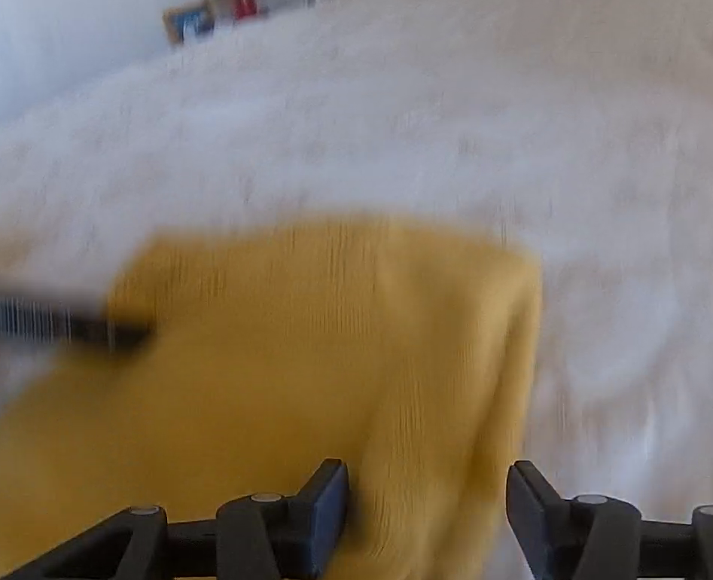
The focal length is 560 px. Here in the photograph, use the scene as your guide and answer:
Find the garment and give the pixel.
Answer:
(300,364)

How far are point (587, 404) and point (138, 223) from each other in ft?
1.01

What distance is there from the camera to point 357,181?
36.4 centimetres

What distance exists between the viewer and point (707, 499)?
138 millimetres

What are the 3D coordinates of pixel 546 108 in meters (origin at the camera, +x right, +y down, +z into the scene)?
(0.155, -0.157, 0.437)

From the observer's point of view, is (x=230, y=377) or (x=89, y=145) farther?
(x=89, y=145)

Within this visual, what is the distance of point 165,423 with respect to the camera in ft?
0.62

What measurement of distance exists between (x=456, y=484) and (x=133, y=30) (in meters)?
1.77

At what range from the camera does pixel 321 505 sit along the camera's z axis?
0.11 meters

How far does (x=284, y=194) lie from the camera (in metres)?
0.36

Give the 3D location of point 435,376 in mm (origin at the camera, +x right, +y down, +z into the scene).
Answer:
(23, 26, 165)

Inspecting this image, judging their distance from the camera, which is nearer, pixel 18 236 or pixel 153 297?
pixel 153 297

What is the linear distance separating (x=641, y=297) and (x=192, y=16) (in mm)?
1724

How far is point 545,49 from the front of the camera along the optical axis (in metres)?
0.62

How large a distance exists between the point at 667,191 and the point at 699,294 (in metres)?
0.11

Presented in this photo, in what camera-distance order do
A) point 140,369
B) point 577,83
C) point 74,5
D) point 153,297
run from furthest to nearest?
point 74,5, point 577,83, point 153,297, point 140,369

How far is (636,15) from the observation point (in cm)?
64.0

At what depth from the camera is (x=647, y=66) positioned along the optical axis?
534mm
